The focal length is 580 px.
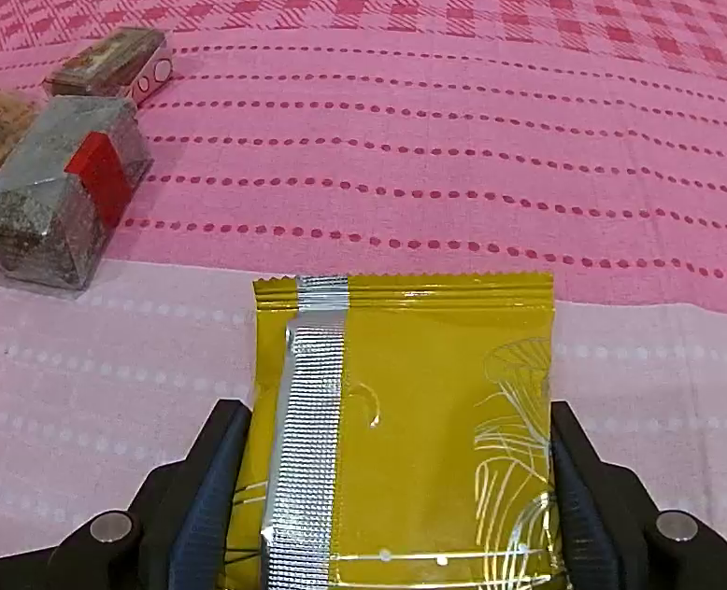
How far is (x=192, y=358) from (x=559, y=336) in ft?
0.298

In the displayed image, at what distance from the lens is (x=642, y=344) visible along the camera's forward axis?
134 millimetres

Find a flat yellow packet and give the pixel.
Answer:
[403,474]

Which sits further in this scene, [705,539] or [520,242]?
[520,242]

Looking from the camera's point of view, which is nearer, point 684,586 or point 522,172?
point 684,586

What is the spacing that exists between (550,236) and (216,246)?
94 mm

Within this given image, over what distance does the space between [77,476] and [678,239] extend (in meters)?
0.175

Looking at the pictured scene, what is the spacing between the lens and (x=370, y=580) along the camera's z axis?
3.45 inches

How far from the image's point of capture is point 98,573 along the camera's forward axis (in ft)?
0.218

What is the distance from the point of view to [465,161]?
0.574 feet

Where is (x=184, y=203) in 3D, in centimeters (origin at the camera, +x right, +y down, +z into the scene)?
(-5.5, -2.7, 16.9)

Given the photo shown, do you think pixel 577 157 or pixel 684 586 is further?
pixel 577 157

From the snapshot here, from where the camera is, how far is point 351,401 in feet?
0.359

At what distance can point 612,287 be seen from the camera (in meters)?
0.145

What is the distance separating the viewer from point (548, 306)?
4.83 inches

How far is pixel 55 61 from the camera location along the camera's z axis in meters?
0.234

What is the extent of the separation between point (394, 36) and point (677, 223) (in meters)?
0.137

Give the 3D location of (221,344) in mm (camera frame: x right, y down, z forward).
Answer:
(-35, 12, 140)
